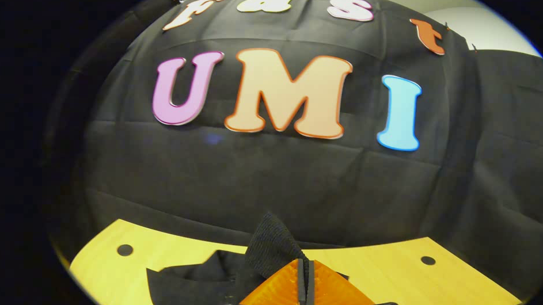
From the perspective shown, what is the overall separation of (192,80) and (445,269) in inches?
42.11

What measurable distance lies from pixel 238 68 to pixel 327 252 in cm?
68.0

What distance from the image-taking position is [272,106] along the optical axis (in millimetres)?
511

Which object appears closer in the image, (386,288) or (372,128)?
(386,288)

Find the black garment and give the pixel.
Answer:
(188, 298)

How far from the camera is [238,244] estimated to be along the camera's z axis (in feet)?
1.792

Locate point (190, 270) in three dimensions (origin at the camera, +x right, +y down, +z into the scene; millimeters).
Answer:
(-191, 264, 280)

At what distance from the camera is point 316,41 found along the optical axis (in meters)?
0.482

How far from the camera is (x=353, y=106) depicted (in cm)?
48.1

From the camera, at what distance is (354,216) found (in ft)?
1.580

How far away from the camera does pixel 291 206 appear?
0.515m

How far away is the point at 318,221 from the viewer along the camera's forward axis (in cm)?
50.1

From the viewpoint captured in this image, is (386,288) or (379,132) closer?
(386,288)

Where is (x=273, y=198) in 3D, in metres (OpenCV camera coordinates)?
(0.004, 0.152, 0.522)

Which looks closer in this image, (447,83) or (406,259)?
(406,259)

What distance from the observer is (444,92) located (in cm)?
42.1

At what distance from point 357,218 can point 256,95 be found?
0.522 metres

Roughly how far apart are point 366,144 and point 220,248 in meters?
0.524
